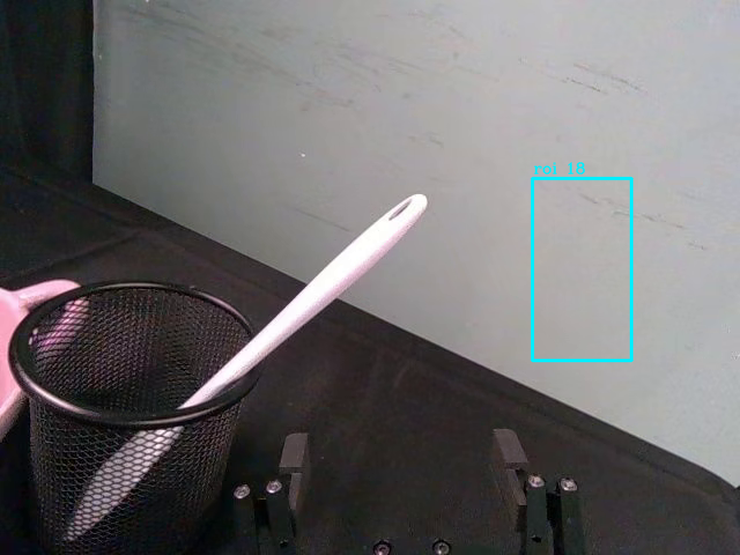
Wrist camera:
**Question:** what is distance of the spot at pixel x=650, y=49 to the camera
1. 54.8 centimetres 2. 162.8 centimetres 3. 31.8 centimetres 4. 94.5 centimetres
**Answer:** 1

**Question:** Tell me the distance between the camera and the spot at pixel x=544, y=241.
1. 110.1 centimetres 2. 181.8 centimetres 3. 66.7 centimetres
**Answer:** 3

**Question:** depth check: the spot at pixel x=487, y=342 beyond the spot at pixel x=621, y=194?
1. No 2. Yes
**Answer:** 2

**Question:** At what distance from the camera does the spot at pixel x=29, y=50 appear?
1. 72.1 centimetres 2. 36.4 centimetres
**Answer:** 1

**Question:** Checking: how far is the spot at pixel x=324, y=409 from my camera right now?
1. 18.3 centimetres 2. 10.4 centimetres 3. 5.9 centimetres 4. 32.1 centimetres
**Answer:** 4

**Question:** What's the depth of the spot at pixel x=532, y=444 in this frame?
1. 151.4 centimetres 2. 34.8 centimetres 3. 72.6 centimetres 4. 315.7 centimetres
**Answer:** 2

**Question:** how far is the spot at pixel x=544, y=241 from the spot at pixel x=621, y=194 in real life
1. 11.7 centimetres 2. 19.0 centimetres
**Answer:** 1

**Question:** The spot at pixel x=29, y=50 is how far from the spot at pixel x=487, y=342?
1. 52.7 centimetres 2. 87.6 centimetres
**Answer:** 2

